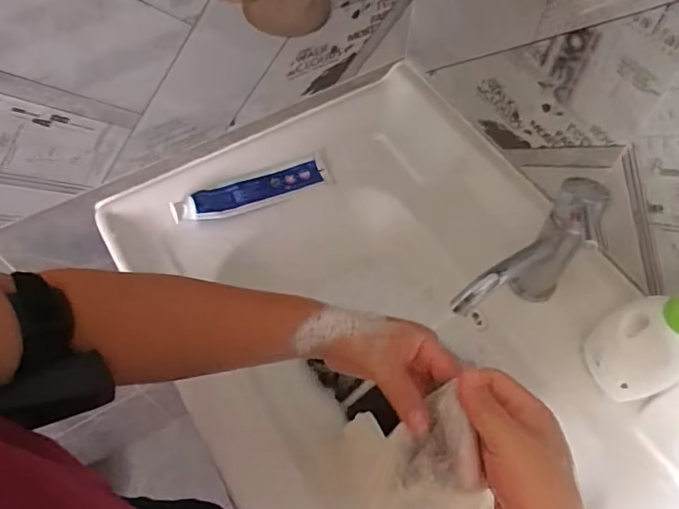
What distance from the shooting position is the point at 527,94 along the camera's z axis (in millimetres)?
604

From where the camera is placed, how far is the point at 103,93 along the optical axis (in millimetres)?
556

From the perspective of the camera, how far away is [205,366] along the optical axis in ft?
1.373

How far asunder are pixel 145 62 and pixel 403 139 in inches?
14.04

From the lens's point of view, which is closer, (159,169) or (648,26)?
(648,26)

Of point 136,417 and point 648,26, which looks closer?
point 648,26

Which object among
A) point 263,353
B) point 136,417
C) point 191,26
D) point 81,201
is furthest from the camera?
point 136,417

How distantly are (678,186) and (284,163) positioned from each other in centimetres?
46.1

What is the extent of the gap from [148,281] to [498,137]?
18.75 inches

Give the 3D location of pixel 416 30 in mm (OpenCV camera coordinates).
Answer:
(106, -307, 734)

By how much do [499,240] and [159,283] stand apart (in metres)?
0.446

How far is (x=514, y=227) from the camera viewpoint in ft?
2.227

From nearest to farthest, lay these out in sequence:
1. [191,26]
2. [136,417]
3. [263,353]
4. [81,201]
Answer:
1. [263,353]
2. [191,26]
3. [81,201]
4. [136,417]

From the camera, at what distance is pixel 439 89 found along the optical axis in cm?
73.1

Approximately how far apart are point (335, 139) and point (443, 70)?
17.6cm

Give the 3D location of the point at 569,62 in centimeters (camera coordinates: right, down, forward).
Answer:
(23.1, -19.4, 53.8)

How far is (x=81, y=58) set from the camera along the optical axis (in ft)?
1.672

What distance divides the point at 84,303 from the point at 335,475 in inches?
13.10

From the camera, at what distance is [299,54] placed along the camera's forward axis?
2.176ft

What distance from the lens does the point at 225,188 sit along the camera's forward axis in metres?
0.696

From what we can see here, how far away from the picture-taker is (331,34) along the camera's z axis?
66.7 centimetres

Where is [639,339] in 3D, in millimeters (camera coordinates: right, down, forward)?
(283, 80, 505)

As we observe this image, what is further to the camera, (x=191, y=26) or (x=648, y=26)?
(x=191, y=26)
